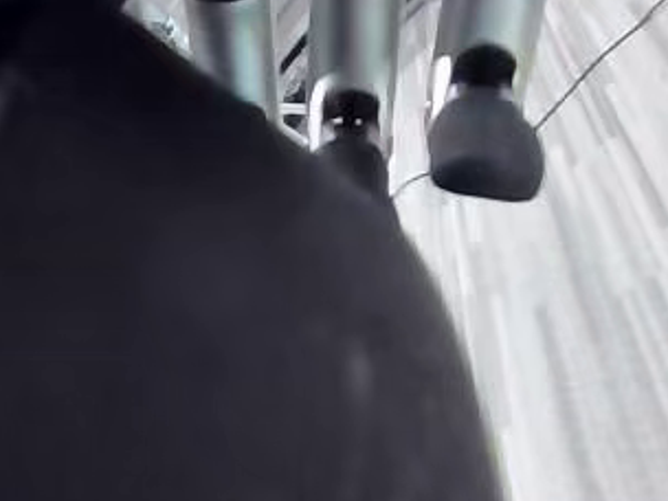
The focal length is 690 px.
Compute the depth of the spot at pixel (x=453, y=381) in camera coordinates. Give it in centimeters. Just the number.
8.0
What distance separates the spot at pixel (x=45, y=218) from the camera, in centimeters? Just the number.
5.8
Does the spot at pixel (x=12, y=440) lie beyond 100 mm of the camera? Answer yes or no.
no
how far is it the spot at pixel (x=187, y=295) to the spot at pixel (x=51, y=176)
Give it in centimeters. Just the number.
1.7
